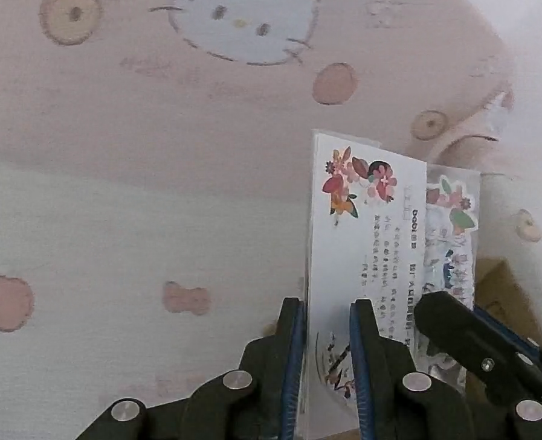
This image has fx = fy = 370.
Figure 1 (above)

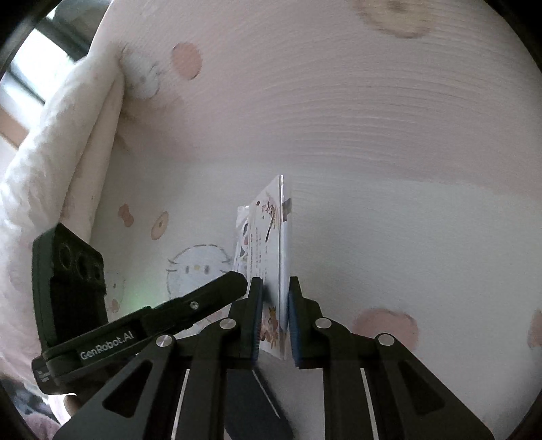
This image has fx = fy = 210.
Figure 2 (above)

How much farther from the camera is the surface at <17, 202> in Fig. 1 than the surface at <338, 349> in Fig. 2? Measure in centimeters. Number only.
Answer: 26.0
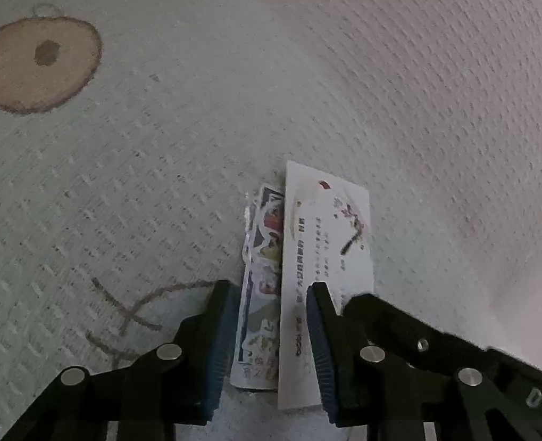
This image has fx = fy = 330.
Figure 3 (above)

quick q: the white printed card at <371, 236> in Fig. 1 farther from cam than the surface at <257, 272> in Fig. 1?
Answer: no
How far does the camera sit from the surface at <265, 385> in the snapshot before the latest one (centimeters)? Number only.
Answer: 16.7
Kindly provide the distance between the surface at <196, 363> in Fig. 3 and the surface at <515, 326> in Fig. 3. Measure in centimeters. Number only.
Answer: 36.0
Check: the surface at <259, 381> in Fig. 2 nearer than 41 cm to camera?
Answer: yes
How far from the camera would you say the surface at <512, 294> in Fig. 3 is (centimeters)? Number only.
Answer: 26.3
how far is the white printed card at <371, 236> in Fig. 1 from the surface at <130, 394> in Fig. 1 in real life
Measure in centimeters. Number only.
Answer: 27.2
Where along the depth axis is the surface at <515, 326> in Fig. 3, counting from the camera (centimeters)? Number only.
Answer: 27.4
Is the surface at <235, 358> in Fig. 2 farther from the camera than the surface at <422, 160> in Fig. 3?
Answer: no
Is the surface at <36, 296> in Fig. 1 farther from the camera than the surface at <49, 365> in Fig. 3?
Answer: yes
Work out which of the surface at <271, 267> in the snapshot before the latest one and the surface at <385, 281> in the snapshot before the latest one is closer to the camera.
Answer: surface at <271, 267> in the snapshot before the latest one
